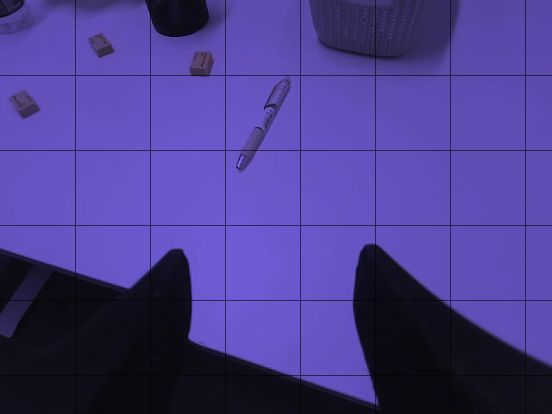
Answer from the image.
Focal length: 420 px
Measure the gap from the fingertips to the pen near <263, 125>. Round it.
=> 34 cm
